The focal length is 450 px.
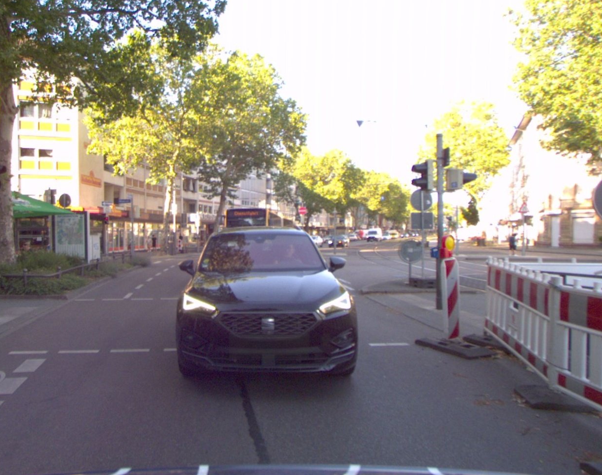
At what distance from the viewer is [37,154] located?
28.6 metres

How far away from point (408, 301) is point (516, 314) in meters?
5.68

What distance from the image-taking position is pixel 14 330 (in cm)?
703

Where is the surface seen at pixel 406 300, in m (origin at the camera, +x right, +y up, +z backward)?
(2.30, -1.49, -11.34)

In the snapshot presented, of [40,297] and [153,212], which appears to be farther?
[153,212]

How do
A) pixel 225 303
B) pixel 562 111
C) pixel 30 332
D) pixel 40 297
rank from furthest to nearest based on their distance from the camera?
pixel 562 111
pixel 40 297
pixel 30 332
pixel 225 303

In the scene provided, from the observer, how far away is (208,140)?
30848 millimetres

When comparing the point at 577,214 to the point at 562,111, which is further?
the point at 577,214

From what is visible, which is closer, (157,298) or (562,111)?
(157,298)

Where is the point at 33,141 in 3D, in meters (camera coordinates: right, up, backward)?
(-19.06, 6.88, -28.46)

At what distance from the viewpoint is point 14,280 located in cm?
962

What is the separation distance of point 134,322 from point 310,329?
5132 millimetres

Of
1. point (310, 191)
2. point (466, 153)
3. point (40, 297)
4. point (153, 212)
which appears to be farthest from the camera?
point (310, 191)

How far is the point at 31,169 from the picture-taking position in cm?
2842

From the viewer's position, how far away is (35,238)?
3310 centimetres

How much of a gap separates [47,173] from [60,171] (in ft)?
2.80

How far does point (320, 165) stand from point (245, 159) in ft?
111

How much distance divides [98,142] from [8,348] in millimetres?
26804

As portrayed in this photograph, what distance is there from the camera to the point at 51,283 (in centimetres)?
1024

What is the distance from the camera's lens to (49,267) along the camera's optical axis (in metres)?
11.3

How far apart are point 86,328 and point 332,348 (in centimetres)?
538

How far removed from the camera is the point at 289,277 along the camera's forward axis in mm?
5152

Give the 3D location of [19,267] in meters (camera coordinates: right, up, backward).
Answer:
(-7.53, -0.80, -10.55)
